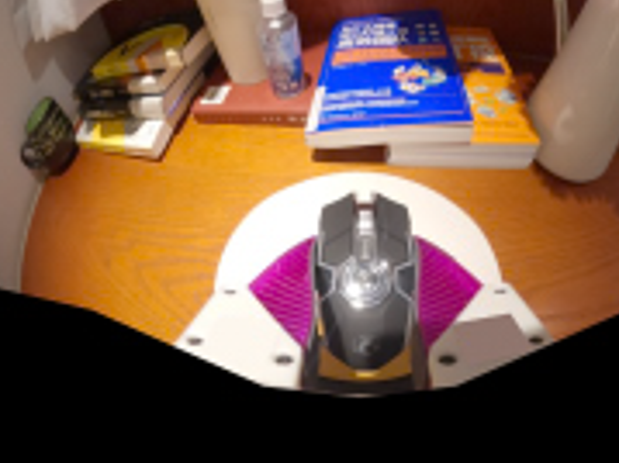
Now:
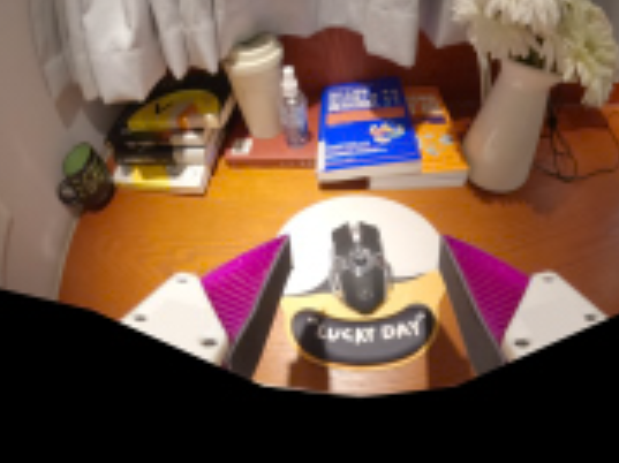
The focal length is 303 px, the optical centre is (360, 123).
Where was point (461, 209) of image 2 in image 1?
[524, 205]
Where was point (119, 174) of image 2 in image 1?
[82, 132]
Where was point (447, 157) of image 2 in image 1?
[508, 123]
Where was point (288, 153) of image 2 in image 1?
[274, 104]
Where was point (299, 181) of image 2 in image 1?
[285, 145]
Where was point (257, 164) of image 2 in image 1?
[233, 118]
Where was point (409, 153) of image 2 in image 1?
[453, 111]
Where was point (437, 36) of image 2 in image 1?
out of view
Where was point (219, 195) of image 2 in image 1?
[179, 160]
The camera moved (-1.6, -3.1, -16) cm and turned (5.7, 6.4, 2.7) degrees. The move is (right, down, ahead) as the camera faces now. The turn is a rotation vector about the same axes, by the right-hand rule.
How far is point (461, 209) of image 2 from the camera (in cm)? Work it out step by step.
Match in image 1: (524, 205)
Lens distortion: too large to triangulate
Estimated depth ≈ 41.8 cm
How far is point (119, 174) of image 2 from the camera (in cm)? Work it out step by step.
Match in image 1: (82, 132)
Lens distortion: too large to triangulate
Estimated depth ≈ 41.8 cm
